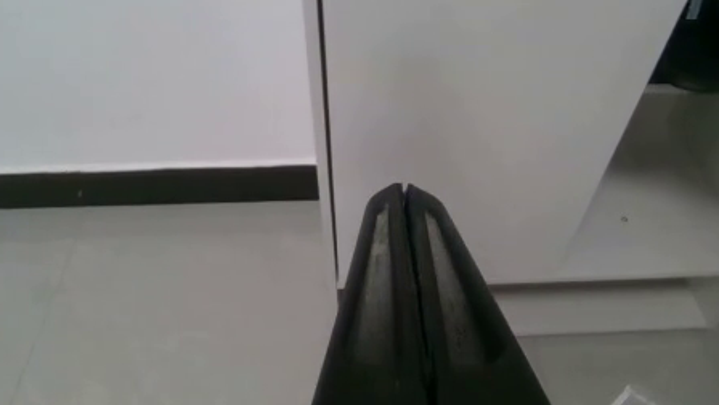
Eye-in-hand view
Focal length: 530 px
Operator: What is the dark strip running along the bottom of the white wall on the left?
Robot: It is a skirting board, also called a baseboard.
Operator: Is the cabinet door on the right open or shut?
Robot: The cabinet door is open.
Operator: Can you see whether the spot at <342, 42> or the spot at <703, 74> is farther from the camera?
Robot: the spot at <703, 74>
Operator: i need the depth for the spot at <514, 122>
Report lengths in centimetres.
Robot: about 36.2 centimeters
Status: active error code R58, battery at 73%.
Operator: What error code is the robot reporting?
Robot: The robot is reporting error code R58.
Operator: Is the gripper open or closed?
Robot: The gripper is closed, with its two fingers together.
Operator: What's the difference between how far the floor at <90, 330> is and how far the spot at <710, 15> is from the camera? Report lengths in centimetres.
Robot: about 24.8 centimeters
